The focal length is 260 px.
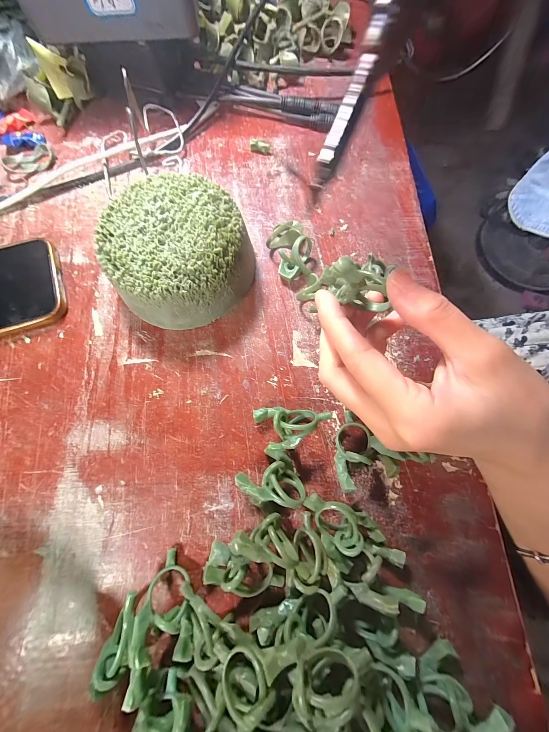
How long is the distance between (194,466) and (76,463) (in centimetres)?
8.1

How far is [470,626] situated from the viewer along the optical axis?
15.1cm

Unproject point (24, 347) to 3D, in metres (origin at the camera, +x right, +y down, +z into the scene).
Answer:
(-0.191, -0.014, 0.195)

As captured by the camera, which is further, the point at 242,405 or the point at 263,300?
the point at 263,300

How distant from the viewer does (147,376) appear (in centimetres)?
19.1

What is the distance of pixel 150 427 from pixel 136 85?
321 mm

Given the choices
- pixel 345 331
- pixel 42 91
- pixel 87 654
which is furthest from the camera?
pixel 42 91

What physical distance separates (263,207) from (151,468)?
0.234m

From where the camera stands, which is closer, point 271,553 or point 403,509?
point 271,553

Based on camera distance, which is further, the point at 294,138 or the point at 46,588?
the point at 294,138

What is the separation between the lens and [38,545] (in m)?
0.161

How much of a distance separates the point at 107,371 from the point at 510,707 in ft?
1.050

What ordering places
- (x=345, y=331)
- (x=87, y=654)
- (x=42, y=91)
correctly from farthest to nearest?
1. (x=42, y=91)
2. (x=87, y=654)
3. (x=345, y=331)

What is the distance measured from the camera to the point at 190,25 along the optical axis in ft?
0.677

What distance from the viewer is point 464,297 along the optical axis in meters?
1.120

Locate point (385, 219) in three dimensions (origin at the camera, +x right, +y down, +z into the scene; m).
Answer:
(0.100, -0.132, 0.230)

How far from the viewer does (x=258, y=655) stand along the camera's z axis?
4.87 inches

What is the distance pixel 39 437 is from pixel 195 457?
11.1 cm

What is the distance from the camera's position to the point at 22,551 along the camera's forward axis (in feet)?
0.525

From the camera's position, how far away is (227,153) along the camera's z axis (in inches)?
9.87

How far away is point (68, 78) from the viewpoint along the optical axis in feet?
0.779

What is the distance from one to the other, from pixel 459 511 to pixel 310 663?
0.124 metres

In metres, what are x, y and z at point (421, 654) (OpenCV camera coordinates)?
(0.083, 0.163, 0.144)
